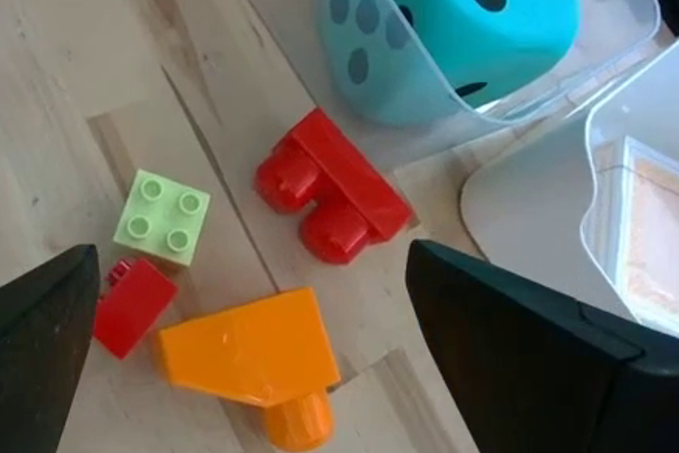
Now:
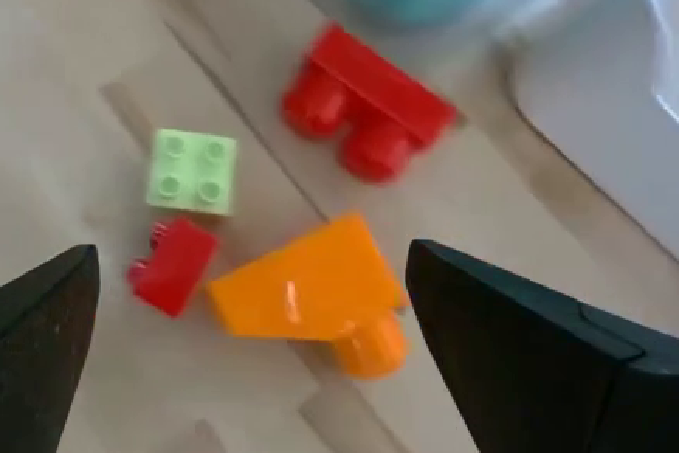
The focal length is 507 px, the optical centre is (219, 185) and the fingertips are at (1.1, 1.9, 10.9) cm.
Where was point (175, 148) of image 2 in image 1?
[152, 191]
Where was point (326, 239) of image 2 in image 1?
[277, 308]
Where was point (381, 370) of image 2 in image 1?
[304, 444]
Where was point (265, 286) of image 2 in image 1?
[212, 342]
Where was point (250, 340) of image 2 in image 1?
[187, 393]
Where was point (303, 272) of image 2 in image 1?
[250, 335]
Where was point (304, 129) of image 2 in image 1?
[274, 199]
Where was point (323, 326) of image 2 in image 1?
[259, 391]
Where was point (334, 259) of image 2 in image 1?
[282, 329]
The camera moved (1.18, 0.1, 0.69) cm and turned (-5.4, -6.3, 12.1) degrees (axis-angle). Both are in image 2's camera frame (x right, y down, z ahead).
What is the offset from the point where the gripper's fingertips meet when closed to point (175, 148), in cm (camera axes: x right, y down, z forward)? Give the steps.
Same point in image 1: (152, 191)
Lens distortion: small
With the camera's turn undone = (152, 191) rotated by (5.4, 6.3, -12.1) degrees = (205, 152)
Parallax in x = 205 - 175 = 30 px
Pixels from centre = 205 - 219 = -14 px
Depth = (focal length · move right - pixels from centre · move ahead) / parallax = (507 · 1.18 - (-14) · 0.69) / 30 = (598.26 - (-9.66)) / 30 = 607.92 / 30 = 20.3 cm
Right of the camera = (x - centre x) · depth / focal length = (175 - 219) · 20.3 / 507 = -1.8 cm
Down from the camera = (y - centre y) · depth / focal length = (148 - 185) · 20.3 / 507 = -1.5 cm
From the fingertips = (right, down, depth) - fingertips = (-1.8, -1.5, 20.3) - (1.1, 1.9, 10.9) = (-2.9, -3.4, 9.4) cm
Between the fingers? no
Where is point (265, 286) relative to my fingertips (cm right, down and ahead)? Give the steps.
Same point in image 1: (212, 342)
Lens distortion: small
With the camera's turn undone = (212, 342) rotated by (5.4, 6.3, -12.1) degrees = (295, 284)
Parallax in x = 295 - 265 = 30 px
Pixels from centre = 295 - 219 = 76 px
Depth = (focal length · move right - pixels from centre · move ahead) / parallax = (507 · 1.18 - 76 · 0.69) / 30 = (598.26 - 52.44) / 30 = 545.82 / 30 = 18.2 cm
Right of the camera = (x - centre x) · depth / focal length = (265 - 219) · 18.2 / 507 = 1.7 cm
Down from the camera = (y - centre y) · depth / focal length = (286 - 185) · 18.2 / 507 = 3.6 cm
From the fingertips = (right, down, depth) - fingertips = (1.7, 3.6, 18.2) - (1.1, 1.9, 10.9) = (0.6, 1.7, 7.3) cm
Between the fingers? no
